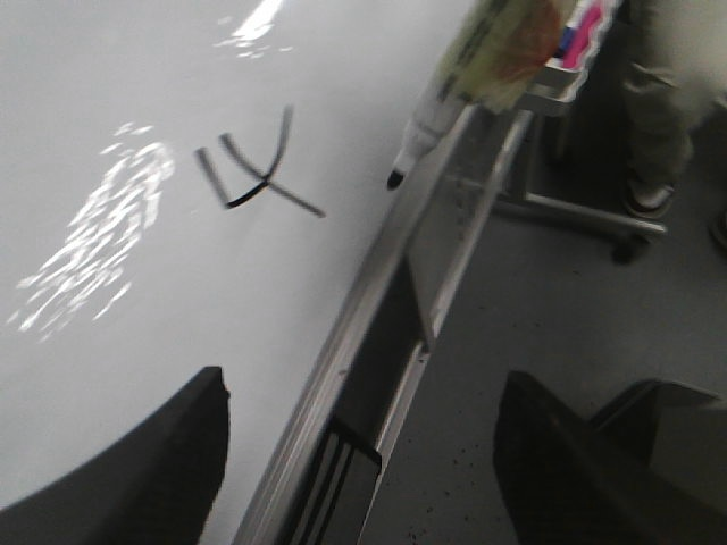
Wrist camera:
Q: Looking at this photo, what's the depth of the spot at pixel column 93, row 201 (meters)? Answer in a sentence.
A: From where the picture was taken, the spot at pixel column 93, row 201 is about 0.227m away.
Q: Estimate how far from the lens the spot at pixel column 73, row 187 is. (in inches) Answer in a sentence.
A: The spot at pixel column 73, row 187 lies at roughly 8.8in from the camera.
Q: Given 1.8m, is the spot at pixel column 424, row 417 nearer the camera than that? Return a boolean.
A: true
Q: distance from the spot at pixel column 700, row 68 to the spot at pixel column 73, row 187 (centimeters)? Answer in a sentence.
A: In the real scene, the spot at pixel column 700, row 68 and the spot at pixel column 73, row 187 are separated by 81.7cm, point to point.
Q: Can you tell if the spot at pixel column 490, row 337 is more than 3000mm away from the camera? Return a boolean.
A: false
